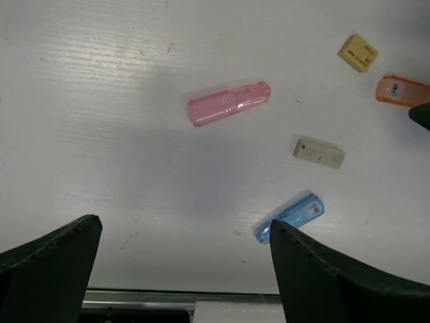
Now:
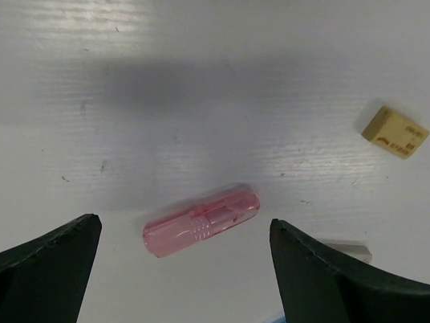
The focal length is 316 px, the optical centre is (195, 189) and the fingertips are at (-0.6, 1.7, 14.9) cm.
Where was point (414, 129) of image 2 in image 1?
[369, 48]
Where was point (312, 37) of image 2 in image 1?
out of view
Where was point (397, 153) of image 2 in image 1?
[360, 65]
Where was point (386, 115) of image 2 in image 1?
[352, 36]
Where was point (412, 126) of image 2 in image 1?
[368, 46]
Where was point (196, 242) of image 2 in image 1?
[225, 116]
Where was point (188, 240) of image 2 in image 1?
[219, 113]
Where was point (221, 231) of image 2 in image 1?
[244, 109]
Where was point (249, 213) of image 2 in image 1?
[263, 97]
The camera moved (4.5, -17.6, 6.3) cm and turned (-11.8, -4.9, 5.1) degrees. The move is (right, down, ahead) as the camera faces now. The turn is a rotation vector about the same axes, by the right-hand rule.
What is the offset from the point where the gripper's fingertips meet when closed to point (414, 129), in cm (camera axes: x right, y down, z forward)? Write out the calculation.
Match in image 1: (369, 48)
Lens distortion: small
Without the rotation = (369, 48) rotated by (11.8, 4.9, -5.1) degrees = (414, -71)
Disparity in y = -71 - 129 = -200 px
Pixels from centre = -71 - 189 = -260 px
Depth = (focal length * move down - pixels from centre * move ahead) / disparity = (316 * (-17.6) - (-260) * 6.3) / (-200) = (-5561.6 - (-1638)) / (-200) = -3923.6 / (-200) = 19.6 cm
Right of the camera = (x - centre x) * depth / focal length = (414 - 195) * 19.6 / 316 = 13.6 cm
Down from the camera = (y - centre y) * depth / focal length = (129 - 189) * 19.6 / 316 = -3.7 cm
From the fingertips = (right, down, depth) - fingertips = (13.6, -3.7, 19.6) - (-0.6, 1.7, 14.9) = (14.2, -5.4, 4.7) cm
Would the fingertips close on that exact spot? no
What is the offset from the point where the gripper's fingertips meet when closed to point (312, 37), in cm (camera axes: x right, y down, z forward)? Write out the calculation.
Match in image 1: out of view, so can't triangulate
Depth by eye: about 17.3 cm
Right of the camera = (x - centre x) * depth / focal length = (312 - 195) * 17.3 / 316 = 6.4 cm
Down from the camera = (y - centre y) * depth / focal length = (37 - 189) * 17.3 / 316 = -8.3 cm
From the fingertips = (right, down, depth) - fingertips = (6.4, -8.3, 17.3) - (-0.6, 1.7, 14.9) = (7.0, -10.0, 2.4) cm
Would the fingertips close on that exact spot? no
